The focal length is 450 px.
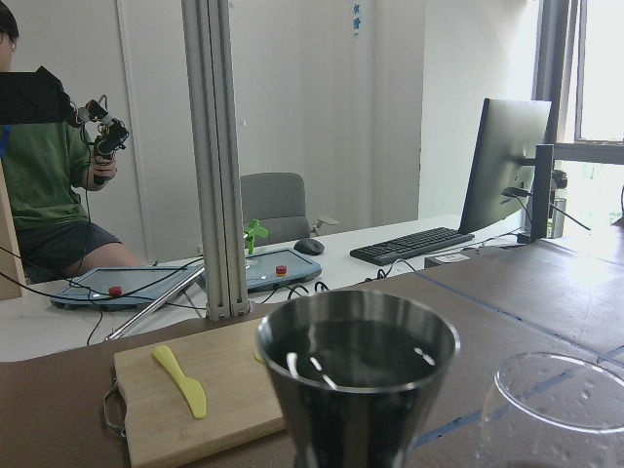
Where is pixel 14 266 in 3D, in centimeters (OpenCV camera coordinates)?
(-74.6, 7.5, 113.1)

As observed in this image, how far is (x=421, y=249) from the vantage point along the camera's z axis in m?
1.392

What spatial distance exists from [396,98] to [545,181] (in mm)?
1529

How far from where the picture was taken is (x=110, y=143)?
4.059 ft

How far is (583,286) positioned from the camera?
84.6 centimetres

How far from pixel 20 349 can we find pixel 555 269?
1080 millimetres

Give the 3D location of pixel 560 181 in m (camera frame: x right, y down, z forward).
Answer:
(0.755, -0.167, 1.381)

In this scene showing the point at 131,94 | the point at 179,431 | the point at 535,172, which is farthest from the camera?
the point at 131,94

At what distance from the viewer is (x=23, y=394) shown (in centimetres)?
55.7

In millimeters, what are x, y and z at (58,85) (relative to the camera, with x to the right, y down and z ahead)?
(-617, -367, 1096)

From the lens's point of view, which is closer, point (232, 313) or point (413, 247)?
point (232, 313)

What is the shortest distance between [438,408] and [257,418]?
202 mm

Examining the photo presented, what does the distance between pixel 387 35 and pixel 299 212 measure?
1.107m

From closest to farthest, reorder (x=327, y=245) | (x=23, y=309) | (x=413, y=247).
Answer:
(x=23, y=309) → (x=413, y=247) → (x=327, y=245)

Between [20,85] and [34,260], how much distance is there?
1.982 ft

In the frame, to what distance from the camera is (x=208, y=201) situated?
0.689 m

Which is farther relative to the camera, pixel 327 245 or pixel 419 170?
pixel 419 170

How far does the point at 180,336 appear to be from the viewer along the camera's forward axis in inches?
26.78

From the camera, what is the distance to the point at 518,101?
1124 mm

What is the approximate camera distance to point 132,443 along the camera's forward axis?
17.50 inches

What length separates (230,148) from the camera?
68.4 cm

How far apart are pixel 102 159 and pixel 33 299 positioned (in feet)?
1.472
